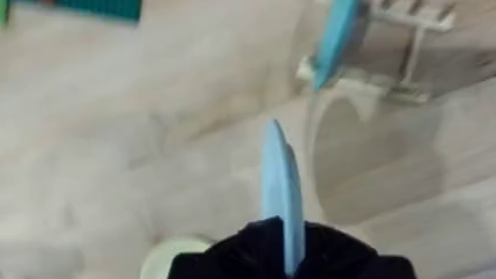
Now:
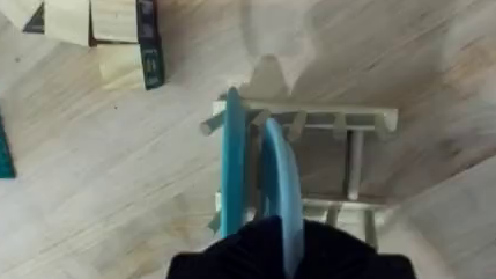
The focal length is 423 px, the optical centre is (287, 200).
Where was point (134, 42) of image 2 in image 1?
out of view
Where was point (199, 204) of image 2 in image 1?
[281, 71]
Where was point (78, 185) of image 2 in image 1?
[187, 42]
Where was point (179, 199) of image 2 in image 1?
[266, 67]
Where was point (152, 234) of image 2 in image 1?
[234, 93]
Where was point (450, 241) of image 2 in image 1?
[471, 136]
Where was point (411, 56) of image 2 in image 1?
out of view
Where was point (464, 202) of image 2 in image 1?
[486, 104]
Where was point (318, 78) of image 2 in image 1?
out of view
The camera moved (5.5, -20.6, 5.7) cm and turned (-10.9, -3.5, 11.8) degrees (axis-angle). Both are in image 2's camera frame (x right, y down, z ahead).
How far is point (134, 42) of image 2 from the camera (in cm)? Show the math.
Same point in image 1: out of view, so can't triangulate
Estimated depth ≈ 27.1 cm
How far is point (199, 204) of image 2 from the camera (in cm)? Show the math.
Same point in image 1: (281, 71)
Lens distortion: small
Corrected for the turn = (281, 71) rotated by (10.9, 3.5, -11.8) degrees = (270, -21)
Shift in y = -21 - 204 = -225 px
Pixels from centre = -21 - 200 = -221 px
Depth = (focal length × move down - pixels from centre × move ahead) / shift = (423 × (-20.6) - (-221) × 5.7) / (-225) = (-8713.8 - (-1259.7)) / (-225) = -7454.1 / (-225) = 33.1 cm
